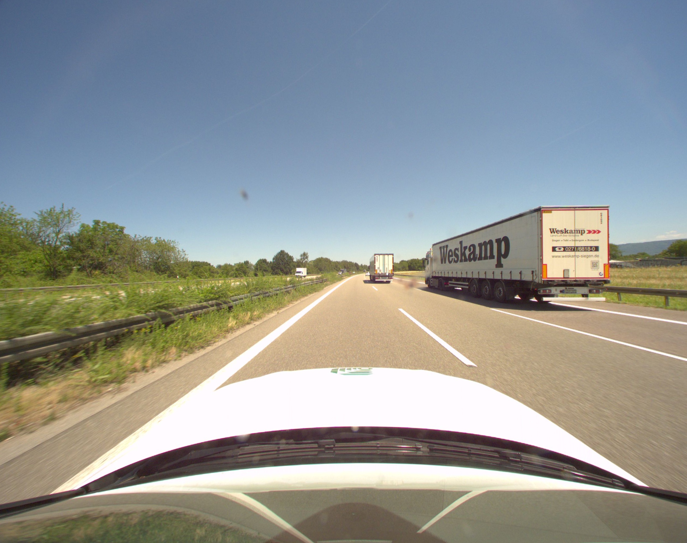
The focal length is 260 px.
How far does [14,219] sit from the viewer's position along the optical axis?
26643 mm

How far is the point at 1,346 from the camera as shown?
3130mm

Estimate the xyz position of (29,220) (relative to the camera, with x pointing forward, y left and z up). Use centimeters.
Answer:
(2864, 3555, 541)

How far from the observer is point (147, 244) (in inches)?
1819

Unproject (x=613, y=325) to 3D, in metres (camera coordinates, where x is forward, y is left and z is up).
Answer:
(7.09, -7.32, -1.50)

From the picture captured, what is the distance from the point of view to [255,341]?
5654mm

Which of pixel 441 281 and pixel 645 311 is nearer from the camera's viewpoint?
pixel 645 311

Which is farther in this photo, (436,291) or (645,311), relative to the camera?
(436,291)

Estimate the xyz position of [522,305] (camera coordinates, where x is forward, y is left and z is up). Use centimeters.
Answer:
(1124, -760, -154)

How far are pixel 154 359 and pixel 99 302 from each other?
74.5 inches

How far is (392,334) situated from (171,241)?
58.2m

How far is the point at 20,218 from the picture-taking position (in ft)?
91.7

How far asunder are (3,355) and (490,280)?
53.4 ft

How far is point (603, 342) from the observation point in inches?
212

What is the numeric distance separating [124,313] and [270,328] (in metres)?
3.16

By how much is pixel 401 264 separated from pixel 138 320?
30.5 m

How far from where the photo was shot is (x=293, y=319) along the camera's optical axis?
27.5 ft

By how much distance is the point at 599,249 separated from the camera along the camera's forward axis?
8.83 metres

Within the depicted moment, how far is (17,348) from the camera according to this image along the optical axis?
3.35 metres

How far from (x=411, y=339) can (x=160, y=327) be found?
217 inches

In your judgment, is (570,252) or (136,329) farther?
(570,252)

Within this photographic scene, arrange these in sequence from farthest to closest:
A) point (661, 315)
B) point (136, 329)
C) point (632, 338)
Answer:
point (661, 315) > point (632, 338) > point (136, 329)

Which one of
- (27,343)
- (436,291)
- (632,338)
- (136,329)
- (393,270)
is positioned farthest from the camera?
(393,270)
